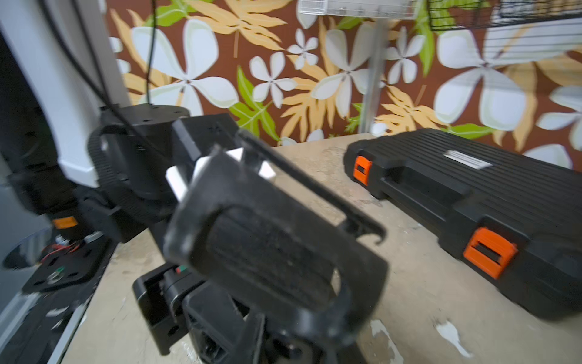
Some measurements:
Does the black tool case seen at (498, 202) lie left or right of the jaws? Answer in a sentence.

Relative to my fingers, the black tool case seen at (498, 202) is on my right.

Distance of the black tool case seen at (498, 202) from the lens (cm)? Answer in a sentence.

The depth of the black tool case seen at (498, 202) is 26.7 centimeters.

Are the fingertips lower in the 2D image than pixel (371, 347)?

No.

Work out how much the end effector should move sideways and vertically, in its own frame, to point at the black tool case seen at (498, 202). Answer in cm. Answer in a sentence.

To line the gripper up with the black tool case seen at (498, 202) in its own frame, it should move 27.1 centimeters to the right and 5.4 centimeters down.

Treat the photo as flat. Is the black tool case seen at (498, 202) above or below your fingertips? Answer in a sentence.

The black tool case seen at (498, 202) appears above the fingertips in the photo.

